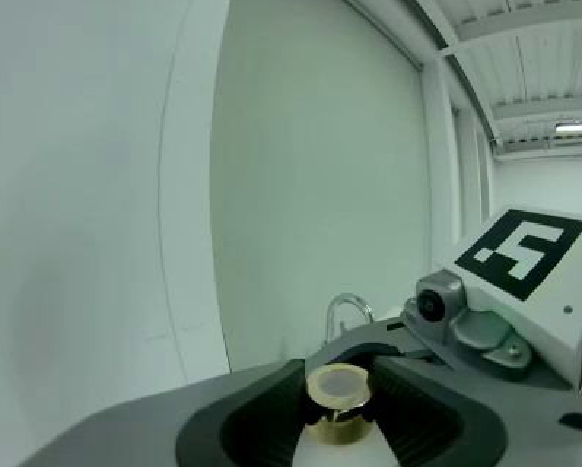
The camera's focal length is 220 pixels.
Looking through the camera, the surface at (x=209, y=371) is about 423 millimeters away.
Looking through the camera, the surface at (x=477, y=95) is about 1755 millimeters away.
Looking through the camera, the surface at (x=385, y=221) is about 1075 millimeters away.
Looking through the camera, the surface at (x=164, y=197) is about 400 millimeters away.
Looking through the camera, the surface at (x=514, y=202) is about 2910 millimeters away.
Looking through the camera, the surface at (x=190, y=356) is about 406 millimeters away.
